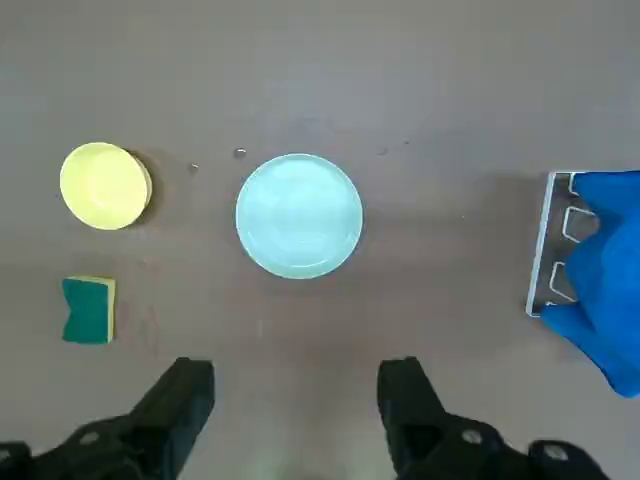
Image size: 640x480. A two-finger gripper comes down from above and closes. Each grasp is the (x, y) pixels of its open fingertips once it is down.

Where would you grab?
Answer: [[101, 136], [110, 172]]

